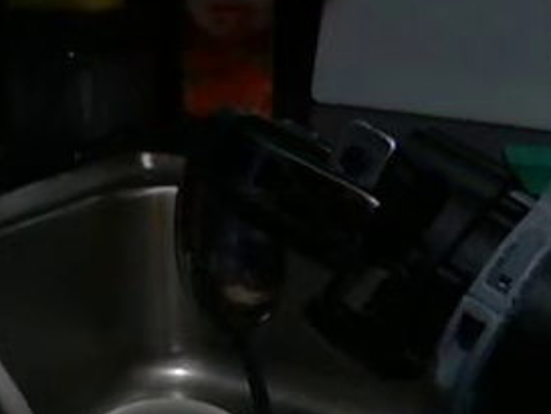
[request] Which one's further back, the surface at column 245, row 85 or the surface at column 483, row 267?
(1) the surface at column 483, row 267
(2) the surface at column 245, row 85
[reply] 2
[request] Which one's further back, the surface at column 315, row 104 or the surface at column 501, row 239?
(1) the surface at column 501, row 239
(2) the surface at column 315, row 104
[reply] 2
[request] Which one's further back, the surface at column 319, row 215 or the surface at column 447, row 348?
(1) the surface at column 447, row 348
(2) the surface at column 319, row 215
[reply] 2
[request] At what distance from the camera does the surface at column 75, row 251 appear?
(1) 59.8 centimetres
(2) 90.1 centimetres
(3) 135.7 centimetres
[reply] 1
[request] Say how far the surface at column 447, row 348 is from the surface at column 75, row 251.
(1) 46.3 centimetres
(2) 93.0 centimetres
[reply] 1
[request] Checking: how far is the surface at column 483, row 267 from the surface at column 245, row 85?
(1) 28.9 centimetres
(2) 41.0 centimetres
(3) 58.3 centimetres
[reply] 3
